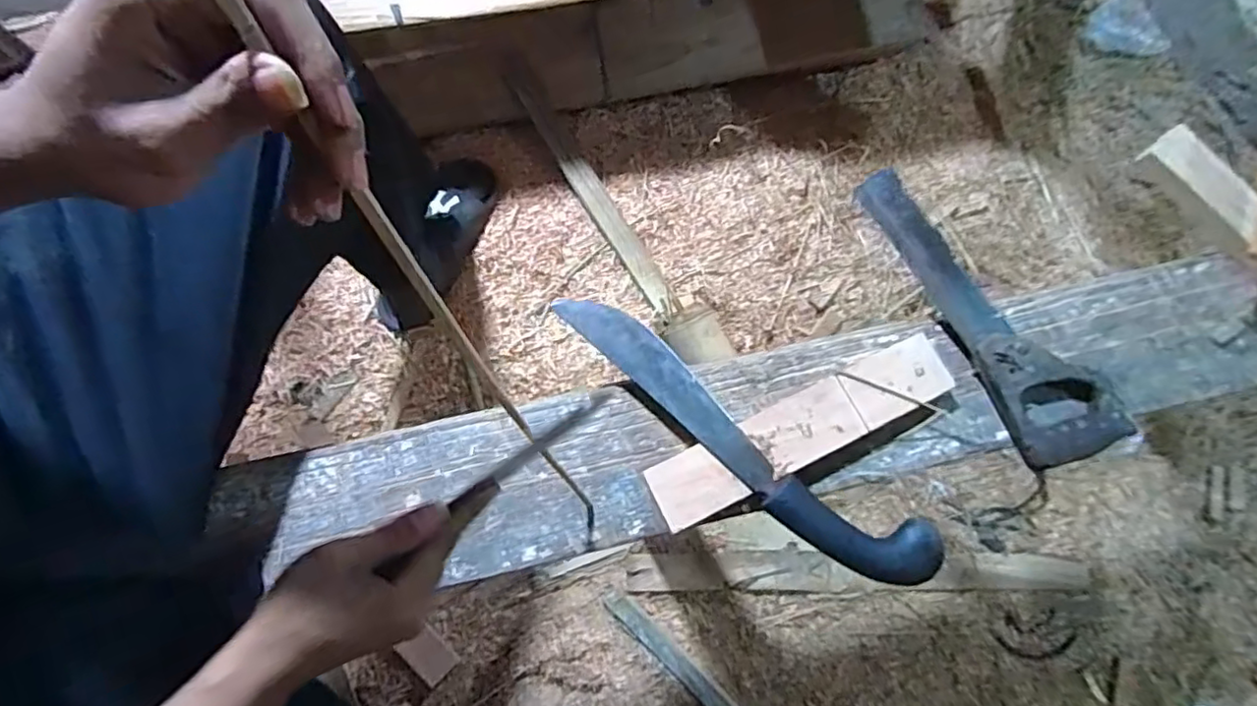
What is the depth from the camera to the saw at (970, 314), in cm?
54.9
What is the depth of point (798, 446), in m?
0.511
